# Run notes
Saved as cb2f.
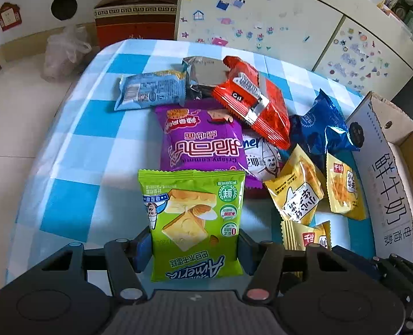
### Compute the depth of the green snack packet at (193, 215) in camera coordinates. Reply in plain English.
13.0 cm from the camera.

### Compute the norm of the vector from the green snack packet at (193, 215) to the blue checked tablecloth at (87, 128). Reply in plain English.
Somewhere around 16.6 cm.

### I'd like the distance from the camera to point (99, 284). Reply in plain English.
Looks like 14.0 cm.

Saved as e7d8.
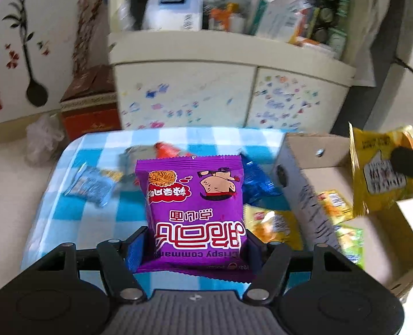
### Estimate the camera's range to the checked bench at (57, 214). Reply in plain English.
That's 26.4 cm.

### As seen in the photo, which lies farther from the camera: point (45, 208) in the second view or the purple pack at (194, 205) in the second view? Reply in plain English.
Point (45, 208) in the second view, by depth.

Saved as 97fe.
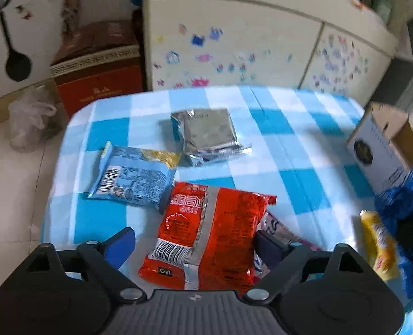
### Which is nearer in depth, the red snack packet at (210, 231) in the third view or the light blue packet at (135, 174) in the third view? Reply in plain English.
Closer: the red snack packet

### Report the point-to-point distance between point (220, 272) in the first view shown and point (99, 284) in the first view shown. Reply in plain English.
Somewhere around 10.0 cm.

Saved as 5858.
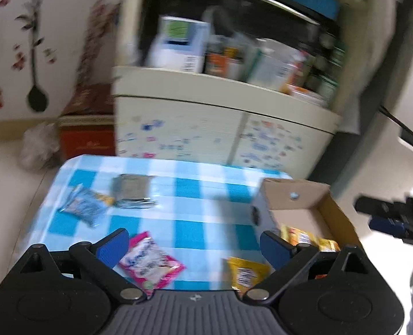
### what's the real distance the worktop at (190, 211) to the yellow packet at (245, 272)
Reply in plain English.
Straight line: 14.9 cm.

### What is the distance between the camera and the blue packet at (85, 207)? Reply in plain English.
Maybe 31.5 cm.

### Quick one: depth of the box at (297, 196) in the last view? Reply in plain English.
The box at (297, 196) in the last view sits about 41.3 cm away.

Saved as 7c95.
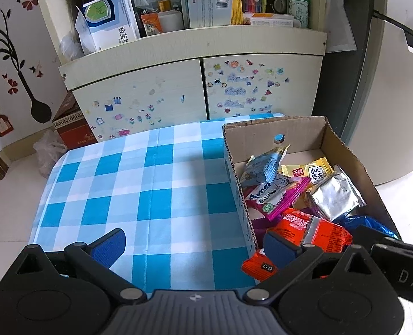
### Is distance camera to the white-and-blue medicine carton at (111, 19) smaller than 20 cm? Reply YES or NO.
NO

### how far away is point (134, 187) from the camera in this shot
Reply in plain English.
Around 35.4 cm.

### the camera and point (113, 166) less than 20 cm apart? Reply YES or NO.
NO

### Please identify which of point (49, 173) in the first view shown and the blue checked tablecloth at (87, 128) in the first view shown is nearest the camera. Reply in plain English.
Point (49, 173) in the first view shown, by the look of it.

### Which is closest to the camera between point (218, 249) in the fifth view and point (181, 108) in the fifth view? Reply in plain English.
point (218, 249) in the fifth view

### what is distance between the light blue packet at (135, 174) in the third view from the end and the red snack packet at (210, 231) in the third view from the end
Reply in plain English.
That's roughly 10.3 cm.

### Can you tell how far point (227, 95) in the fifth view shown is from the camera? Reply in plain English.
Approximately 42.6 cm.

